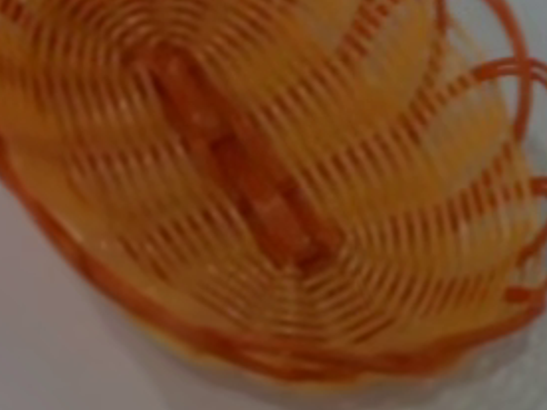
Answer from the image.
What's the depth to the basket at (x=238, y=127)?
Approx. 311 millimetres.
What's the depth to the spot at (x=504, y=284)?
Approx. 263 millimetres.
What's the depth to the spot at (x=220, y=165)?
Approx. 304 millimetres.
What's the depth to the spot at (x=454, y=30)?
Approx. 303 millimetres.
